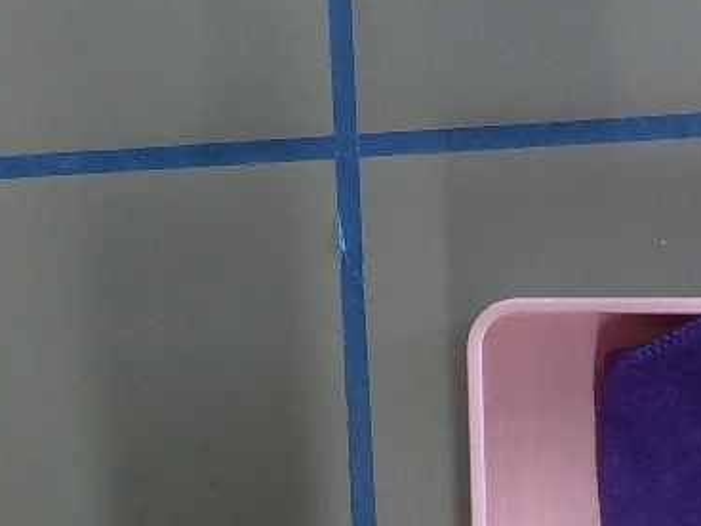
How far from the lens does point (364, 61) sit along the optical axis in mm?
371

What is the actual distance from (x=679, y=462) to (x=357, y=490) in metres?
0.127

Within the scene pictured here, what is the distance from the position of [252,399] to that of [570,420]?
0.131m

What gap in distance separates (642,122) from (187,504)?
24.8 centimetres

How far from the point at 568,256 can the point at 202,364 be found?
0.160 m

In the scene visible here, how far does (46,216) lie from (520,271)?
0.205m

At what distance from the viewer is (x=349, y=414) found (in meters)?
0.375

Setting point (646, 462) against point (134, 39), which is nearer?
point (646, 462)

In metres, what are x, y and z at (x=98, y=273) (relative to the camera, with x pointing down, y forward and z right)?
(0.005, 0.380, -0.110)

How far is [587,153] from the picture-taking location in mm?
366

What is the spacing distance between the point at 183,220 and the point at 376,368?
0.104 metres

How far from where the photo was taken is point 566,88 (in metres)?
0.366

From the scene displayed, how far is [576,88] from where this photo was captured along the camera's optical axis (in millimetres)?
366

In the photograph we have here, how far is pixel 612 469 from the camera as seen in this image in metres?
0.353

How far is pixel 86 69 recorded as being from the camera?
0.379 metres

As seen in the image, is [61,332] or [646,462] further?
[61,332]

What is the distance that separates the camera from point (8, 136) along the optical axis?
1.253 feet

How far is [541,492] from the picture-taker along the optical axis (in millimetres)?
368

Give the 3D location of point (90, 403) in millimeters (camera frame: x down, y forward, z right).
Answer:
(60, 382, -112)

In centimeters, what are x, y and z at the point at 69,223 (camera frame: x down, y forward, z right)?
(-1.7, 38.1, -12.3)
